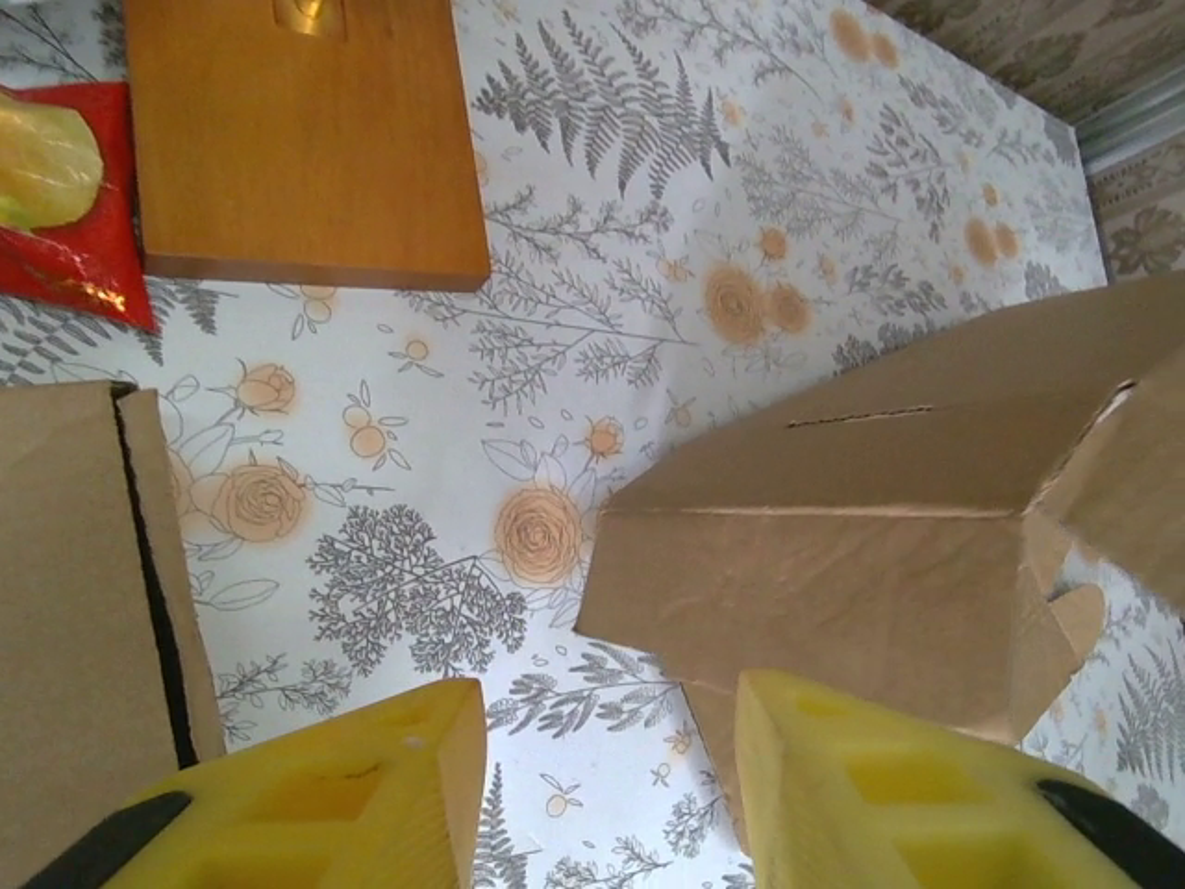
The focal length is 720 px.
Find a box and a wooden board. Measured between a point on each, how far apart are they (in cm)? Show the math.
Box: pixel (108, 704), depth ≈ 16.8 cm
Wooden board: pixel (302, 158), depth ≈ 25.6 cm
Difference across the image ≈ 16.4 cm
Depth difference = 25.6 - 16.8 = 8.8 cm
Total distance = √(difference across the image² + depth difference²) = √(16.4² + 8.8²) = 18.6 cm
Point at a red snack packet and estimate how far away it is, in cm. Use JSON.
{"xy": [80, 263], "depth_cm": 21.3}
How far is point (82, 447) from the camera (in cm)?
17.5
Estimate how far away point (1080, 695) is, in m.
0.493
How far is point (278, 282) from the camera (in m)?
0.259
